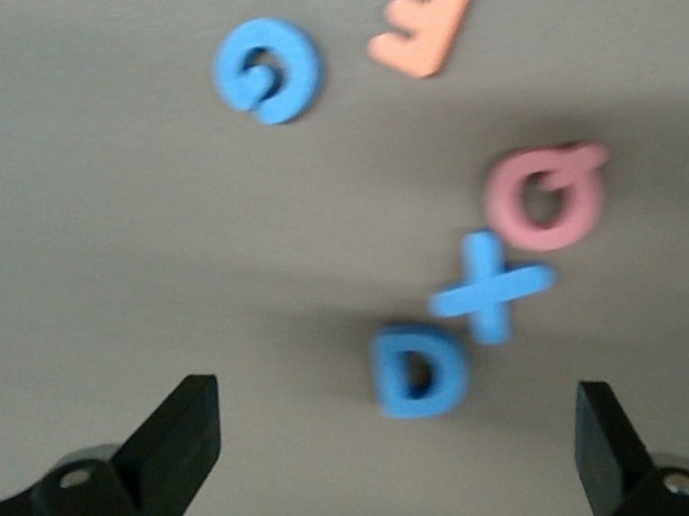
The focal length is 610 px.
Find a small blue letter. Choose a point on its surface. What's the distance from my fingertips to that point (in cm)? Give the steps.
Where the fingertips would meet: pixel (398, 408), depth ≈ 16.4 cm
Small blue letter: pixel (405, 400), depth ≈ 20.6 cm
Forward = object depth − fingertip depth = 20.6 − 16.4 = 4.2 cm
Right of the fingertips ≈ 0.0 cm
Down from the fingertips ≈ 1.3 cm
Distance = √(forward² + right² + down²) = √(4.2² + 0.0² + 1.3²) = 4.4 cm
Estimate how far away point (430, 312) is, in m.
0.208
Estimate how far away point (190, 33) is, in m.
0.200
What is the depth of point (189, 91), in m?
0.203
